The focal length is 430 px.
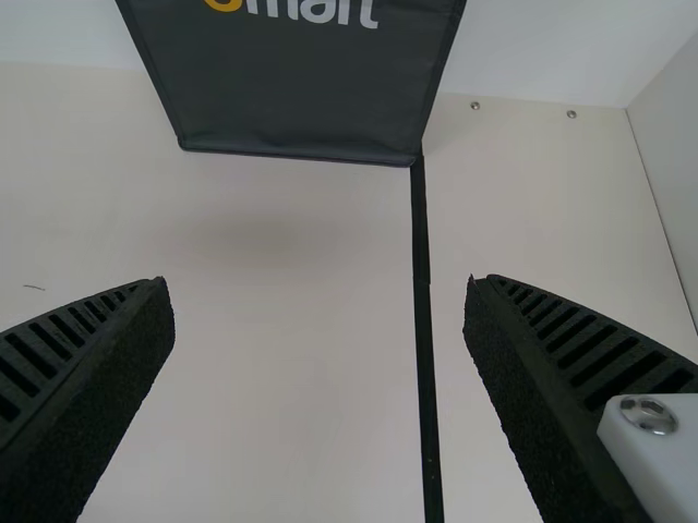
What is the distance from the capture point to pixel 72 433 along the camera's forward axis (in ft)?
0.23

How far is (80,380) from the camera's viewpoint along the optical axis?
7.5 cm

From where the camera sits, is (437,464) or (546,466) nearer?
(546,466)

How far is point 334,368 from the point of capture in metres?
0.43

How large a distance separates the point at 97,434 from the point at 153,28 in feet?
1.34

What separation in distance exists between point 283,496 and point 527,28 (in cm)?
58.1

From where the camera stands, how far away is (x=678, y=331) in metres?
0.48

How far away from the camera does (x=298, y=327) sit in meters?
0.44

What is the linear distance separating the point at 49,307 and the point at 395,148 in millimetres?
418

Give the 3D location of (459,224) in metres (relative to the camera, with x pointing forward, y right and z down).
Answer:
(0.511, 0.131, -0.043)

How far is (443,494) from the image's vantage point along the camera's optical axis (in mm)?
388

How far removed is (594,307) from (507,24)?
35.1cm

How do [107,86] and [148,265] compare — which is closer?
[148,265]

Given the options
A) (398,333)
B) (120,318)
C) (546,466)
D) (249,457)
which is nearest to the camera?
(546,466)

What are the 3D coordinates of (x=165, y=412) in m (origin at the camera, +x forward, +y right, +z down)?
(0.400, -0.174, 0.142)

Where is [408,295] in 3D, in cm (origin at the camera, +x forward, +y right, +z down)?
(46.8, 6.4, 3.8)

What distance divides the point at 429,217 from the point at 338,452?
0.913ft

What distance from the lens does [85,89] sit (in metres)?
0.56

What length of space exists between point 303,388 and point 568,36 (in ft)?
1.71

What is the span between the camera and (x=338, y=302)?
459 millimetres

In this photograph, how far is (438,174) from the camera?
1.772ft

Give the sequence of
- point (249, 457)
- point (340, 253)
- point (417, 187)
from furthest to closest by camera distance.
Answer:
point (417, 187), point (340, 253), point (249, 457)

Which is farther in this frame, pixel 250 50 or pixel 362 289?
pixel 362 289
